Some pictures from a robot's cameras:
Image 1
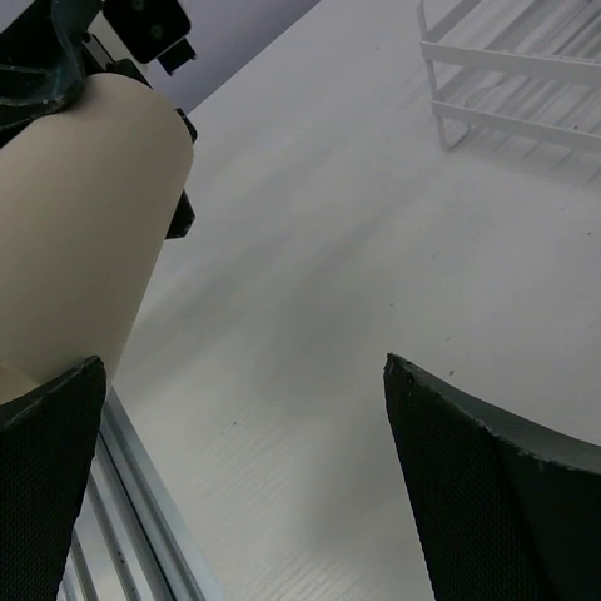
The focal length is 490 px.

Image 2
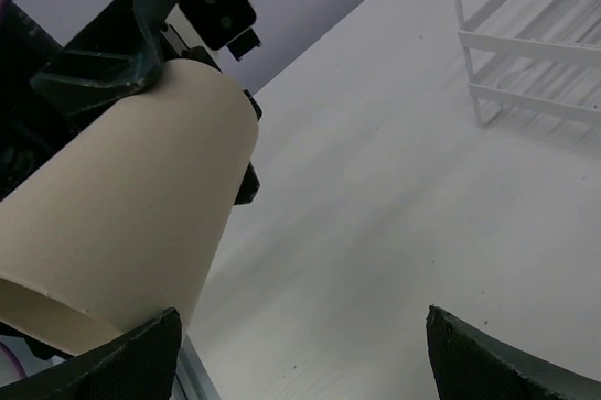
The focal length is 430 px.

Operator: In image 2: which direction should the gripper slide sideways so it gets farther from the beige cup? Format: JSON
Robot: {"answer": "right"}
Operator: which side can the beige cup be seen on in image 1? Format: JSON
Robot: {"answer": "left"}
